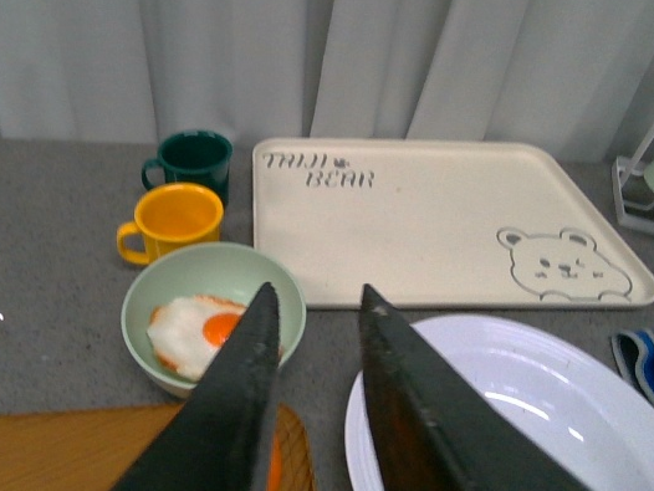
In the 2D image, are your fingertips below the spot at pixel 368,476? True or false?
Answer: False.
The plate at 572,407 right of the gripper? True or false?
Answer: True.
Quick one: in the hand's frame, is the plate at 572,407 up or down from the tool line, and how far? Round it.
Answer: Down 0.23 meters.
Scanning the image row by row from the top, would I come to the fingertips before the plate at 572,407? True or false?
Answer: True.
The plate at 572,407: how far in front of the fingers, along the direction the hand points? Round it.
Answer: 0.16 meters.
